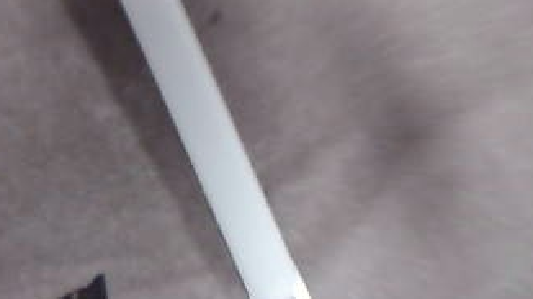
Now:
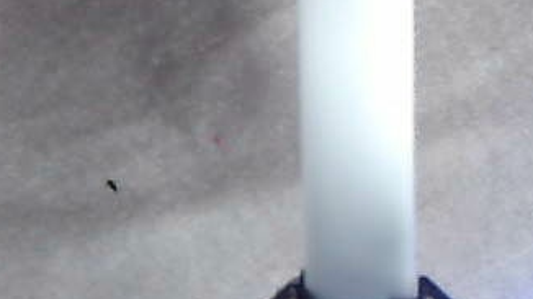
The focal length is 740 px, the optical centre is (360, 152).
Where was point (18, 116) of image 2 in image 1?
[71, 260]
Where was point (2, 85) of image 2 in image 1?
[58, 224]
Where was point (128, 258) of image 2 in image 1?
out of view
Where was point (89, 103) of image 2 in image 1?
[148, 251]
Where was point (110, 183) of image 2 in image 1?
out of view
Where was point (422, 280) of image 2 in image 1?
on the gripper
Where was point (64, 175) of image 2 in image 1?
out of view
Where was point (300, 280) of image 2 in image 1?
on the gripper
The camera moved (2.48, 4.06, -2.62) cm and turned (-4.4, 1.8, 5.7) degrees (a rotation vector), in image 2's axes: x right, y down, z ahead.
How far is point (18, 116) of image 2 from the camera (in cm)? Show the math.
In image 1: (71, 260)
Lens distortion: small
Corrected for the turn = (71, 260) rotated by (4.4, -1.8, -5.7) degrees = (56, 233)
Parallax in y = 233 - 116 = 117 px
Pixels from centre = 233 - 152 = 81 px
Depth = (focal length · move down - pixels from centre · move ahead) / parallax = (740 · 4.06 - 81 · (-2.62)) / 117 = (3004.4 - (-212.22)) / 117 = 3216.62 / 117 = 27.5 cm
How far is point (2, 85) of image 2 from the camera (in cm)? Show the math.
In image 1: (58, 224)
Lens distortion: small
Corrected for the turn = (58, 224) rotated by (4.4, -1.8, -5.7) degrees = (38, 199)
Parallax in y = 199 - 85 = 114 px
Pixels from centre = 199 - 152 = 47 px
Depth = (focal length · move down - pixels from centre · move ahead) / parallax = (740 · 4.06 - 47 · (-2.62)) / 114 = (3004.4 - (-123.14)) / 114 = 3127.54 / 114 = 27.4 cm
